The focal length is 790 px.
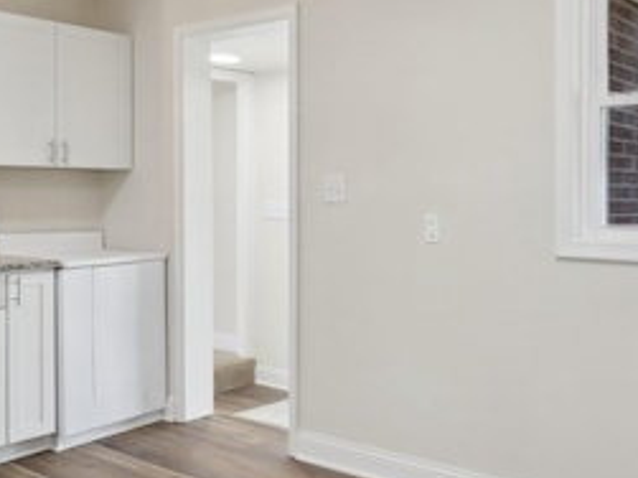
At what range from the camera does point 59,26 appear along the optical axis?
4489 mm

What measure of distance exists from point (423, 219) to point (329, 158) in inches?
24.2

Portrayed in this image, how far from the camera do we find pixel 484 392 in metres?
3.18

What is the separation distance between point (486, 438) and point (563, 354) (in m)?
0.51

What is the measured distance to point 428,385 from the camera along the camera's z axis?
11.1 ft

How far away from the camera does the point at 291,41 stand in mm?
3849

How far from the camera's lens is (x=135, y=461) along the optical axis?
3986mm

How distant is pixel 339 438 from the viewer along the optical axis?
12.3 ft

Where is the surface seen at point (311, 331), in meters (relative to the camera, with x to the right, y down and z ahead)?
(-0.02, 0.44, 3.84)

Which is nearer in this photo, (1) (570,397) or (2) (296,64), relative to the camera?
(1) (570,397)

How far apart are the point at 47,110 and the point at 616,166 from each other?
9.97 feet

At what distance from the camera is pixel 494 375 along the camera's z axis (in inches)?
124

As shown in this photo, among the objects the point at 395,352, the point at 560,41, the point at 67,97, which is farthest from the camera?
the point at 67,97

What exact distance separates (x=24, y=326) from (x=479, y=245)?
2.27m

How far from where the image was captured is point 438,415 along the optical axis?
3.35 m

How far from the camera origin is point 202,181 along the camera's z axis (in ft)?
15.0

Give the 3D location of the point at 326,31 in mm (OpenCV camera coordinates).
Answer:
(49, -969, 3699)

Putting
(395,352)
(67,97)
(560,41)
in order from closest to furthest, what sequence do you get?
(560,41), (395,352), (67,97)

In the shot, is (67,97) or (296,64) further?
(67,97)

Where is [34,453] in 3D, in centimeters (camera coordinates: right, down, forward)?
(-137, 105, 415)

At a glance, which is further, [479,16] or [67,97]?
[67,97]

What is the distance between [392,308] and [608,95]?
131 centimetres

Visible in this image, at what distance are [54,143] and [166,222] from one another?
72 cm
